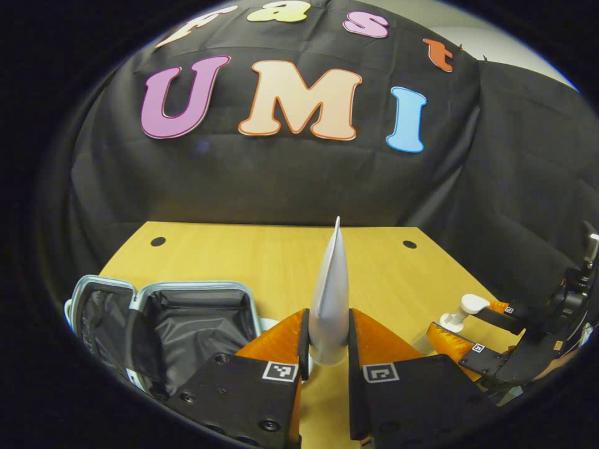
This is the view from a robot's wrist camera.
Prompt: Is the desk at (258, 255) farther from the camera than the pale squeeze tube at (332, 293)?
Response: Yes

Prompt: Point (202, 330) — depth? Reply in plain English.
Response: 279 mm.

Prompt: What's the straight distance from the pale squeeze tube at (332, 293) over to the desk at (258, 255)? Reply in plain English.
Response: ~439 mm

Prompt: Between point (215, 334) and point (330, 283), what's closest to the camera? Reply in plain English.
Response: That's point (330, 283).

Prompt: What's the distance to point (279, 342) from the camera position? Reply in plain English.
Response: About 90 mm from the camera.

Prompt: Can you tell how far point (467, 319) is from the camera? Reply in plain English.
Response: That's 291 mm.

